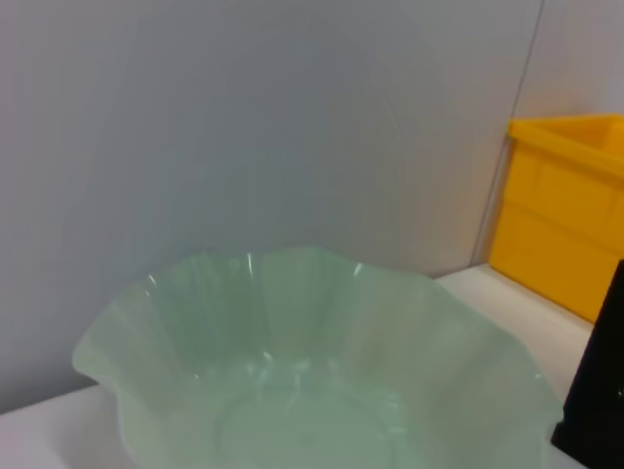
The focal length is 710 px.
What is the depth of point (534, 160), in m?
0.514
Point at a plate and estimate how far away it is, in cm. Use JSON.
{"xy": [161, 350], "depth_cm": 36.8}
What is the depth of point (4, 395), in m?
0.361
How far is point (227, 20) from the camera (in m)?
0.346
